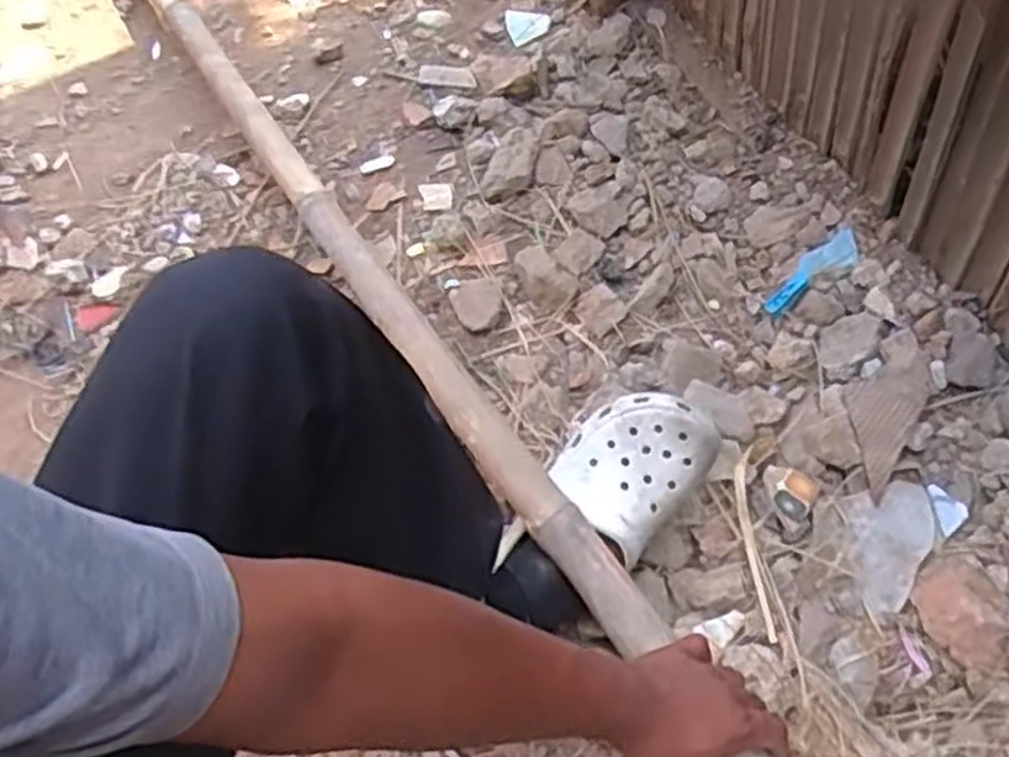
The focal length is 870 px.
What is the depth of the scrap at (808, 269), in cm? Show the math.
Opposite edges: (762, 310), (855, 240)
Physical size ≈ 12.3 cm
Apparent size = √((855 - 762)² + (310 - 240)²) = 116 px
Depth = focal length × physical size / apparent size = 870 × 12.3 / 116 = 92.2 cm
